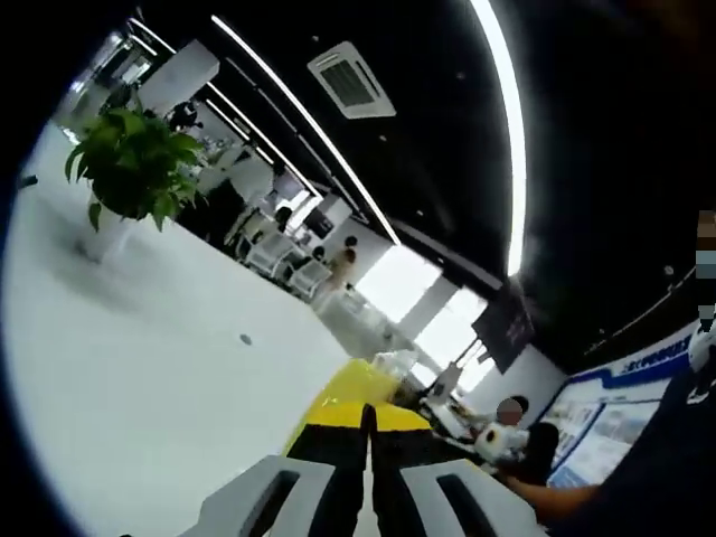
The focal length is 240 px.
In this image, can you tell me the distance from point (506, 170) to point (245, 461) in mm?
2800

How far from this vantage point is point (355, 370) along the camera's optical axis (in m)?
0.128

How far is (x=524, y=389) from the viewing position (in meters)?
3.539

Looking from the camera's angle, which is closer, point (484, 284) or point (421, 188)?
point (421, 188)

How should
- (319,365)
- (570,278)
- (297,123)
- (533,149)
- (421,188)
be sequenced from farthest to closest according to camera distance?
(297,123) → (421,188) → (570,278) → (533,149) → (319,365)

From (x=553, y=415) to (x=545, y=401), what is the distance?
98.2cm

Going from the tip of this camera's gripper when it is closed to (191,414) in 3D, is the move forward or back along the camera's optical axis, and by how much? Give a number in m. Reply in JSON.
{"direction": "forward", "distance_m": 0.127}

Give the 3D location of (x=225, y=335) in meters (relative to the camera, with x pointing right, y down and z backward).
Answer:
(-0.364, 0.109, -0.510)

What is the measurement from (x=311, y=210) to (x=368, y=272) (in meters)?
2.770

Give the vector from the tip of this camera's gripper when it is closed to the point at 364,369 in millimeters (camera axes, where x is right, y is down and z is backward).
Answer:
(-1, -7, -3)

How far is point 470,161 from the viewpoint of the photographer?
7.291 ft

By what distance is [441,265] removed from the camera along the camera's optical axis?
537.8cm

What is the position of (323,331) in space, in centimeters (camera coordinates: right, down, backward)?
(-24.6, 21.4, -123.5)

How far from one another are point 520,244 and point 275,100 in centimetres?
494.8

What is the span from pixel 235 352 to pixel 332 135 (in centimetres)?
426.6

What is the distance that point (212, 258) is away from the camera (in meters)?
0.778

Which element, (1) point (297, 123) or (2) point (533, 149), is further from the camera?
(1) point (297, 123)

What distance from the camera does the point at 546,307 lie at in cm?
318.4

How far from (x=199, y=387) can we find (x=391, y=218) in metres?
5.260

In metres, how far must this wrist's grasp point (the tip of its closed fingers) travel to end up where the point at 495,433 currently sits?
0.331

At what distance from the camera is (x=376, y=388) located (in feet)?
0.385

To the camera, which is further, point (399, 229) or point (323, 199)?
point (323, 199)

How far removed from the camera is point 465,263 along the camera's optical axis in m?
4.309

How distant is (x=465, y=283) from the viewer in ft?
16.440

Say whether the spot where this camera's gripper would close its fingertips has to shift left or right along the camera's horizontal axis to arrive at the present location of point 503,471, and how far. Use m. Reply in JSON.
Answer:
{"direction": "right", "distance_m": 0.229}

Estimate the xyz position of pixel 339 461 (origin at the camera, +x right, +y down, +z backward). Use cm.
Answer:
(-1.0, 5.5, -6.2)

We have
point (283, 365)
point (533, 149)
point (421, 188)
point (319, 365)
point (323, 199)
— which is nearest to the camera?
point (283, 365)
